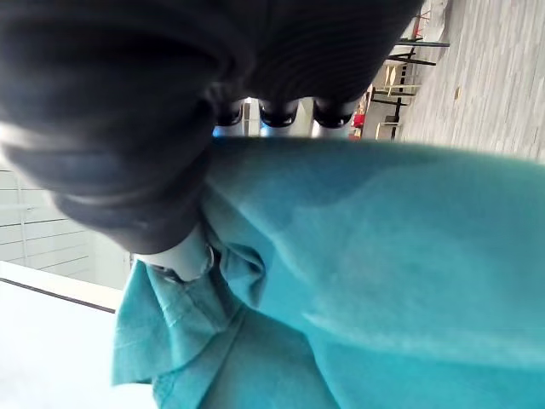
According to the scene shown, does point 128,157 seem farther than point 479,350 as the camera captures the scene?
No

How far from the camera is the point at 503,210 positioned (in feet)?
0.250

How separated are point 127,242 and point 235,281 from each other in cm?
3.7

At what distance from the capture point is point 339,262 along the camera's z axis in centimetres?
8.3

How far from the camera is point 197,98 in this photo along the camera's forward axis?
5.0 centimetres

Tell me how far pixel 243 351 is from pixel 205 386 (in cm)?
1.9

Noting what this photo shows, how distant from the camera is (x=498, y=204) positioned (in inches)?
3.02

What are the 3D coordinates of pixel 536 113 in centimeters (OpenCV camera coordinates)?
(143.7, -54.1, 131.2)

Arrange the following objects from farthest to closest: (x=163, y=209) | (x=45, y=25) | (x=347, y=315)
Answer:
(x=347, y=315) → (x=163, y=209) → (x=45, y=25)

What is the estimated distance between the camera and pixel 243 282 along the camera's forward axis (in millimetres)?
89

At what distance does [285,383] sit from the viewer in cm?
9.7

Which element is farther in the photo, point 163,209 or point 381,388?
point 381,388

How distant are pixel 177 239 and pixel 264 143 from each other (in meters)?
0.041

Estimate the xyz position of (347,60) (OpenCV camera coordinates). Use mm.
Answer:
(20, -37, 61)

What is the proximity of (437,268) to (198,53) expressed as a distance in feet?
0.299

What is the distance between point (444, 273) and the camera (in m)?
0.084

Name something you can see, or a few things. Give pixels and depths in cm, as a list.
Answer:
- teal cloth (409,247): 8.3 cm

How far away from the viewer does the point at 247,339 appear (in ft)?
0.328
